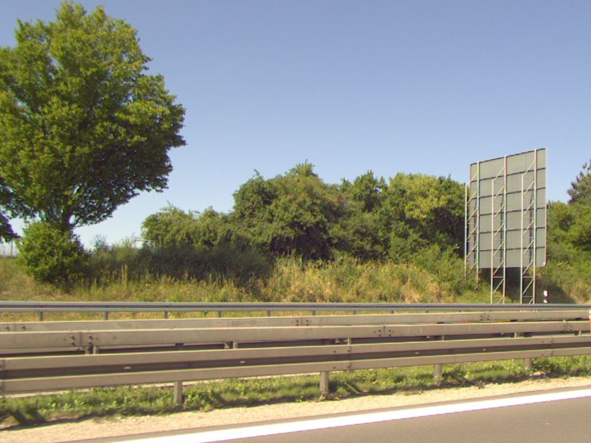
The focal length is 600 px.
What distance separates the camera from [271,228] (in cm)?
2929

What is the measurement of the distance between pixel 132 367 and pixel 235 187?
25.3 metres

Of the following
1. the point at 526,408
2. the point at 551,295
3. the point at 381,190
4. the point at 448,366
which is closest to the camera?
the point at 526,408

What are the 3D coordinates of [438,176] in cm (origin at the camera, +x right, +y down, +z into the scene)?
(895, -266, 3851)

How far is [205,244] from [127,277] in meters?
4.33

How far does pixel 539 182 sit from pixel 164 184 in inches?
768

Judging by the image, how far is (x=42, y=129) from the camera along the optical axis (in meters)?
22.0

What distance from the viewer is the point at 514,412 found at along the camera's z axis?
6653 mm

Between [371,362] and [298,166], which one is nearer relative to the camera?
[371,362]

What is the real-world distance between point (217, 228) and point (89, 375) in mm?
24538

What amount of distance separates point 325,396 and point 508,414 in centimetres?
215

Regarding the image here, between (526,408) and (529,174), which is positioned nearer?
(526,408)

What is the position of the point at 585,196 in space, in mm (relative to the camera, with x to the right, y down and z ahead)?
(22710, -1791, 48095)

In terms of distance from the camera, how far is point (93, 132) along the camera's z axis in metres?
21.6

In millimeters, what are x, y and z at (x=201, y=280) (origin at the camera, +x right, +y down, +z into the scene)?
(-3854, 2345, 24617)

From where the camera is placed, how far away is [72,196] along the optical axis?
22432 millimetres

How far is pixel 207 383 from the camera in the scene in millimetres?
7967

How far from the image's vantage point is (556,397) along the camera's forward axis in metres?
7.63

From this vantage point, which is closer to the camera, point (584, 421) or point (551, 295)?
point (584, 421)

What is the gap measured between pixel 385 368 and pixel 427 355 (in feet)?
2.73

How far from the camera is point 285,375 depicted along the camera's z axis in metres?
8.63

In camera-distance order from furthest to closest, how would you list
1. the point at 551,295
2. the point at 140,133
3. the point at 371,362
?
the point at 551,295 > the point at 140,133 > the point at 371,362

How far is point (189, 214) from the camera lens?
1306 inches
